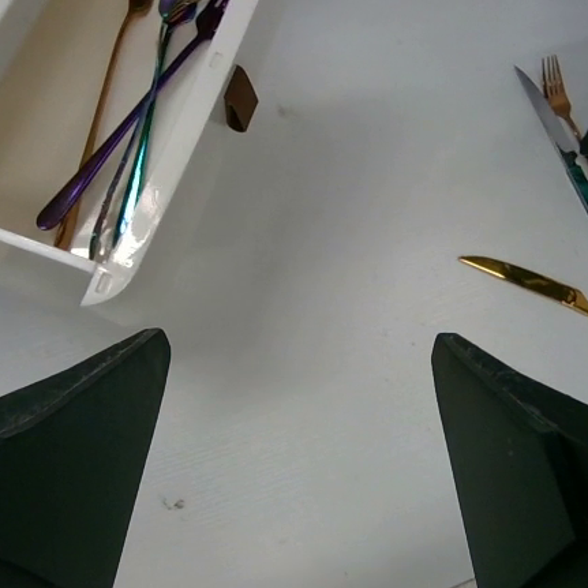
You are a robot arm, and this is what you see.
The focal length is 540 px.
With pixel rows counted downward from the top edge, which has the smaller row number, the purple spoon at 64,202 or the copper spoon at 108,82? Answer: The copper spoon.
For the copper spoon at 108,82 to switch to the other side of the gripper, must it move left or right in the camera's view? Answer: Right.
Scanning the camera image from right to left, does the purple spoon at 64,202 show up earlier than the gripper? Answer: No.
